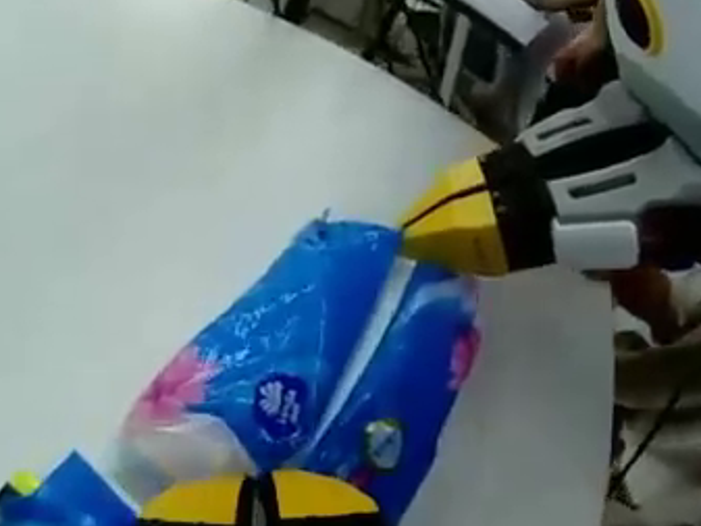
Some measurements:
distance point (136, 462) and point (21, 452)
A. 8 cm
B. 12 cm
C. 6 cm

C

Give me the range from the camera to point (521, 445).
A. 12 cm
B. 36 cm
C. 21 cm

C

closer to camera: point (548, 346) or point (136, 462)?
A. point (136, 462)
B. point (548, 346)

A

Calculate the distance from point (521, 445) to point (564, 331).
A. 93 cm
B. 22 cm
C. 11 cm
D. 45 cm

C

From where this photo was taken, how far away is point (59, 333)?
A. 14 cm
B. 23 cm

A

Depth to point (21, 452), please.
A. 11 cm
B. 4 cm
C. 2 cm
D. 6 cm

A

